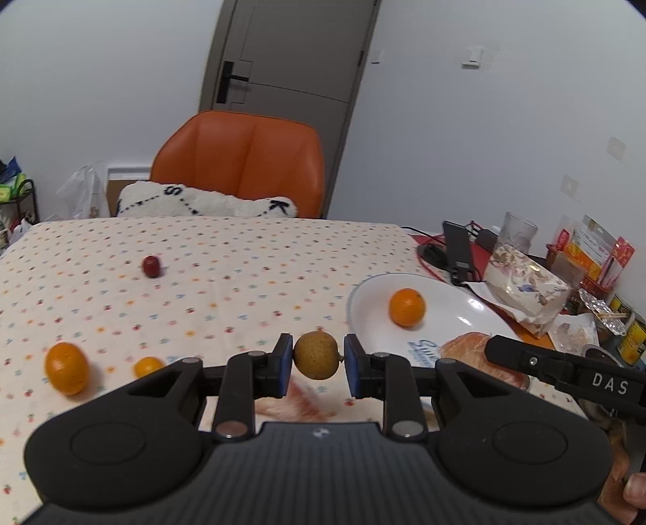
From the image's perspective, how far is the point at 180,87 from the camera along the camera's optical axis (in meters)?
1.20

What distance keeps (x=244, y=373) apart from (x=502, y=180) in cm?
101.8

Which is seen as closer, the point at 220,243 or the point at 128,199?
the point at 220,243

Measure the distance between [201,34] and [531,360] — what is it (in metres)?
1.71

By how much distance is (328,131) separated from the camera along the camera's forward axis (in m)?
1.64

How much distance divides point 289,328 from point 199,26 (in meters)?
1.60

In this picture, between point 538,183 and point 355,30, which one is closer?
point 538,183

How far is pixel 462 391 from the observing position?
73 mm

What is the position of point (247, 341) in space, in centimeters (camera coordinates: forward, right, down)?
(25.6, -6.5, 6.2)

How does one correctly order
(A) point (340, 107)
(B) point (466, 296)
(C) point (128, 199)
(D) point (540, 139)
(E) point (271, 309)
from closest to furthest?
(E) point (271, 309)
(B) point (466, 296)
(C) point (128, 199)
(D) point (540, 139)
(A) point (340, 107)

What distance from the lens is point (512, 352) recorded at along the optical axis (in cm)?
14.4

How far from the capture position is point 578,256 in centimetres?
55.7

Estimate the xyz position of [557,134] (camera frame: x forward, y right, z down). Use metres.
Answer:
(0.611, 0.699, -0.401)

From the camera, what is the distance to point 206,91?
4.127ft

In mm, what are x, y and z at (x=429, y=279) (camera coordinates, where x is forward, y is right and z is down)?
(348, 132, 11)

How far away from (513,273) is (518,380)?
29.9cm

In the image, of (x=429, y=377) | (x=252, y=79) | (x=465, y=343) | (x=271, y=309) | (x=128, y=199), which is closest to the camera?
(x=429, y=377)

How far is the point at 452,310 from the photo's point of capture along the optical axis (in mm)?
337

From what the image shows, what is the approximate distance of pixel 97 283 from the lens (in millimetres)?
262

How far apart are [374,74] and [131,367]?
1734 mm

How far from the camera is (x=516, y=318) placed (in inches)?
13.13

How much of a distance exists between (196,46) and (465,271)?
1.56 meters
